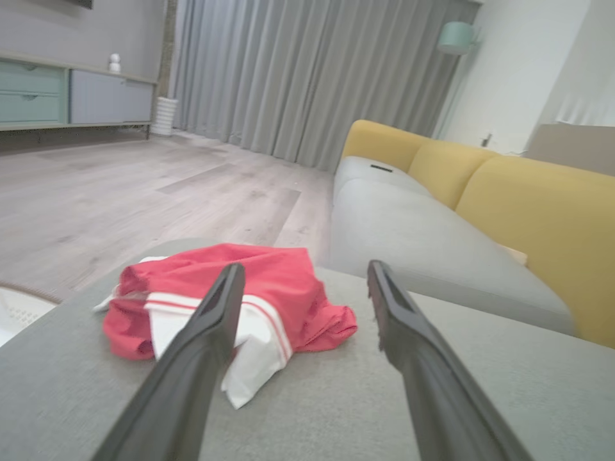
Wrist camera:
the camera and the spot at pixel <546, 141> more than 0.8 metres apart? yep
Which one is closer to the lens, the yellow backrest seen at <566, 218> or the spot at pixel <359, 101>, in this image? the yellow backrest seen at <566, 218>
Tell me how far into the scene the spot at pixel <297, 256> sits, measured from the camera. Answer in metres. 0.32 metres
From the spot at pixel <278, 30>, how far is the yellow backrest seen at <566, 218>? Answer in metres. 3.49 metres
